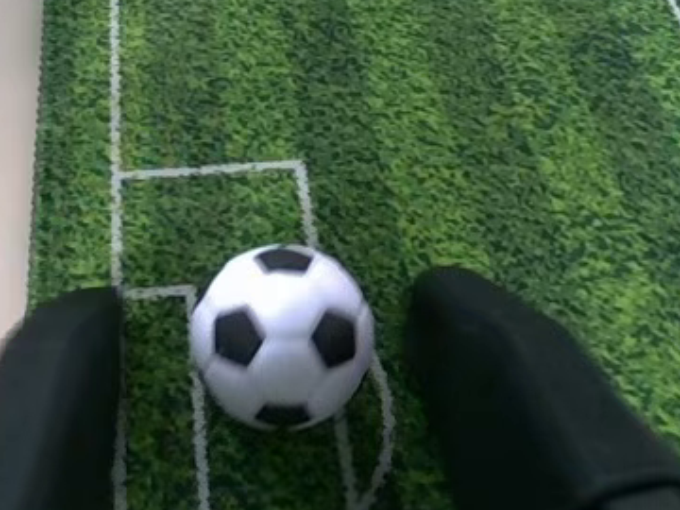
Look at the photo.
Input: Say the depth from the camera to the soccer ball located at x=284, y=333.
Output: ~8.3 cm
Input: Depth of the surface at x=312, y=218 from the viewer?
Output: ~10.9 cm
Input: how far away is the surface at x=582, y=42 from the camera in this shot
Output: ~13.4 cm
